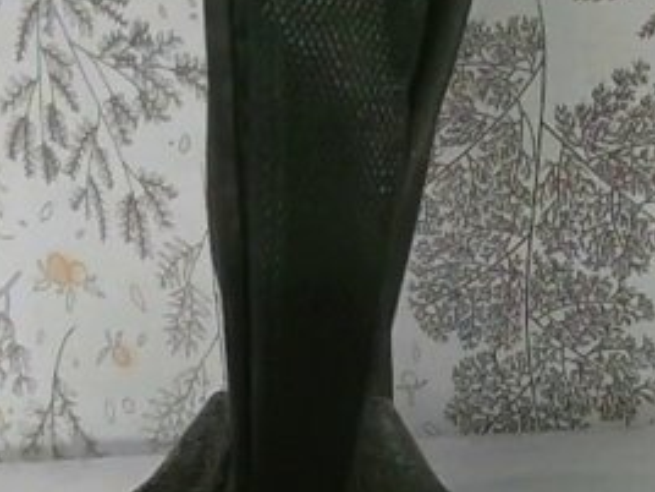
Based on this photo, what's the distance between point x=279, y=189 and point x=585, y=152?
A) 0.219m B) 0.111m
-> A)
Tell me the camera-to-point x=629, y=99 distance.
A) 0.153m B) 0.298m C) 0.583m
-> B)
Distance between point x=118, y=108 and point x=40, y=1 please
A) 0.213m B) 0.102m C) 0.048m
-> C)
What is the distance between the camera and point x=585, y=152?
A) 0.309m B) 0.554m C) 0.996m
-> A)
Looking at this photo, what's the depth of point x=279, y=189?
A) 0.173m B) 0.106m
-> B)
